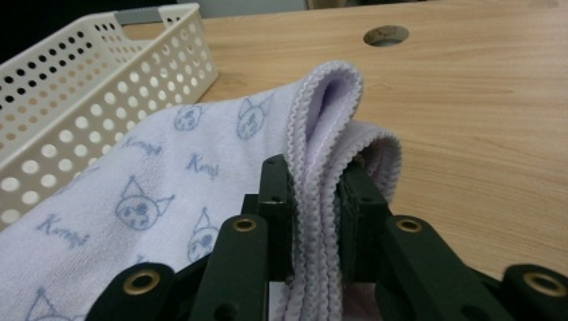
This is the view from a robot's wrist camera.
estimated depth of the spot at pixel (106, 99): 0.231 meters
3D dist the spot at pixel (78, 158) to the spot at pixel (512, 137): 0.314 meters
the spot at pixel (78, 158) range from camera: 0.219 meters
depth to the spot at pixel (137, 68): 0.247 meters
